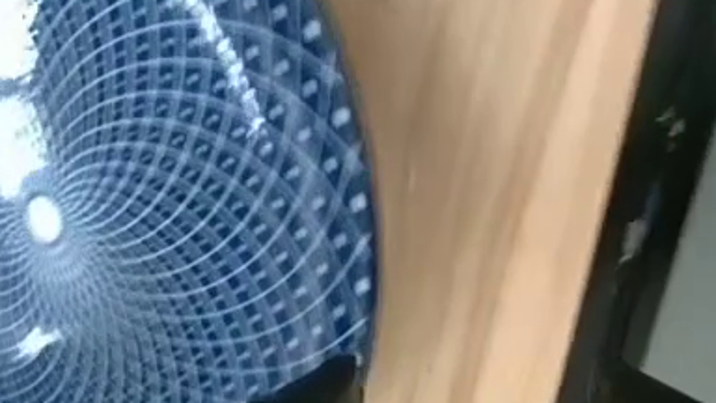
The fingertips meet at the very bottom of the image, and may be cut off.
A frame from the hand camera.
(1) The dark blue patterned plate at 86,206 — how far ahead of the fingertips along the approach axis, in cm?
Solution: 8.9 cm from the fingertips.
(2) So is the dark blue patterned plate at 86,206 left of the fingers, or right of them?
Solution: Going by the photo, left.
